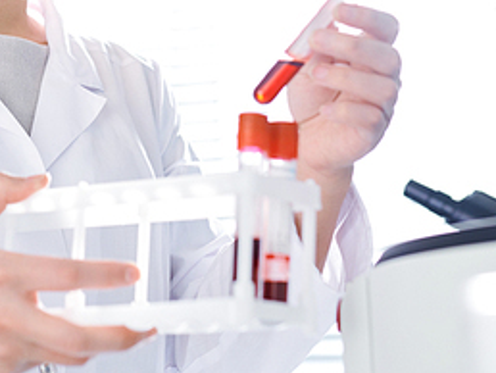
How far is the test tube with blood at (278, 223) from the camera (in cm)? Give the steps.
Edges: (284, 122), (272, 302)
True span ≈ 9.1 cm
Span in pixels = √((284 − 272)² + (302 − 122)²) = 180 px
Focal length ≈ 1160 px
Depth = focal length × true span ÷ span in pixels = 1160 × 9.1 ÷ 180 = 58.6 cm
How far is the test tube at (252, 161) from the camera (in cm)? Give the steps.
Edges: (261, 113), (255, 294)
True span ≈ 9.0 cm
Span in pixels = √((261 − 255)² + (294 − 113)²) = 181 px
Depth = focal length × true span ÷ span in pixels = 1160 × 9.0 ÷ 181 = 57.7 cm
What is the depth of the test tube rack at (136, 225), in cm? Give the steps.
Edges: (0, 237), (316, 215)
True span ≈ 15.7 cm
Span in pixels = √((316 − 0)² + (237 − 215)²) = 317 px
Depth = focal length × true span ÷ span in pixels = 1160 × 15.7 ÷ 317 = 57.5 cm
